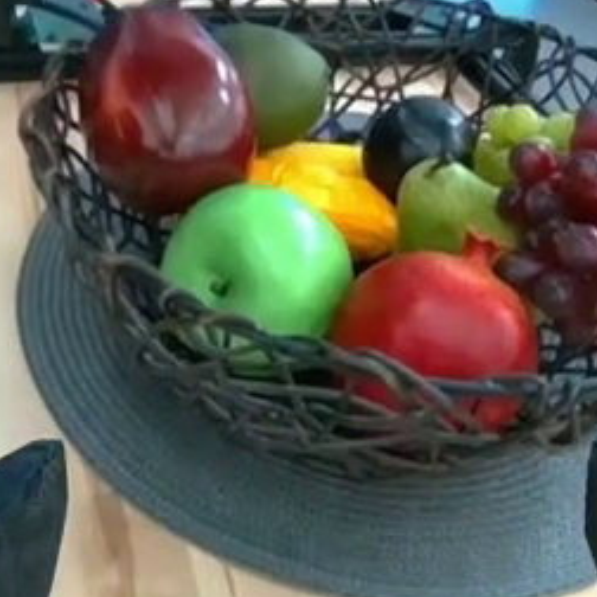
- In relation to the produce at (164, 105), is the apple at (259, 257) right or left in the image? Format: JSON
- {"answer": "right"}
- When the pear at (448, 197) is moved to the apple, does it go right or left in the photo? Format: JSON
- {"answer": "left"}
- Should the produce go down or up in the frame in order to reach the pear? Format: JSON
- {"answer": "down"}
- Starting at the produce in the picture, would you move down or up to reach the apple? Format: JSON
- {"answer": "down"}
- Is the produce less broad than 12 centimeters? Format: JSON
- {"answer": true}
